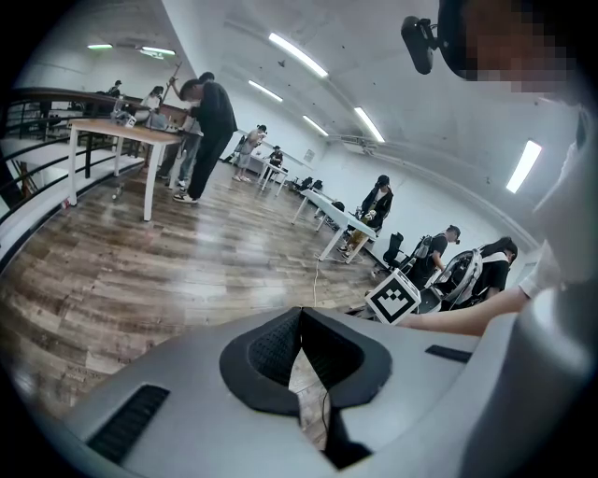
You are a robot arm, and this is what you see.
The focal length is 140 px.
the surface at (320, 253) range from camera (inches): 92
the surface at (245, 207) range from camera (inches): 91
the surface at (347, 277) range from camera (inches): 82
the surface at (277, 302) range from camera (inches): 42
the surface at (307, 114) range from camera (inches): 181
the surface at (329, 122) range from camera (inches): 186
